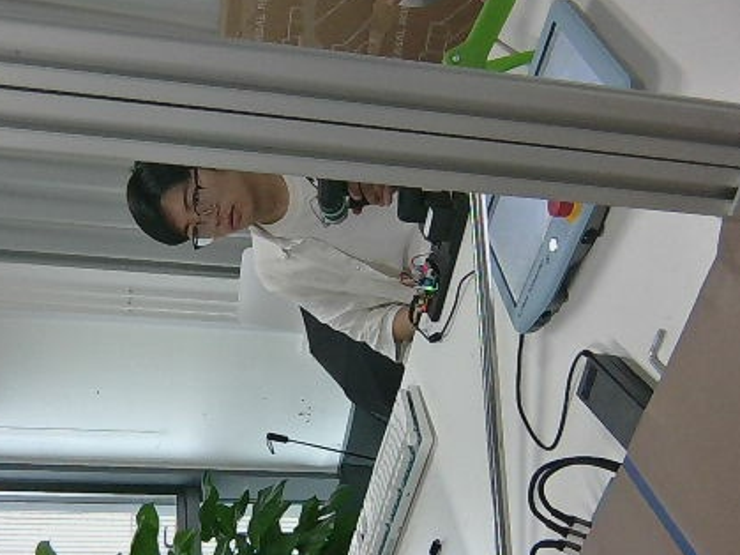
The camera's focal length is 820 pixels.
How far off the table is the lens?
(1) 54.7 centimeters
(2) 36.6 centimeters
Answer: (2)
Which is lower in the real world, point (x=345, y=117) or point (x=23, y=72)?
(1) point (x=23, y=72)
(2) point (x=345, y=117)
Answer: (2)
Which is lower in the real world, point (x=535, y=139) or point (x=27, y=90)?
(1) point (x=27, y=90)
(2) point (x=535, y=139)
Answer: (2)
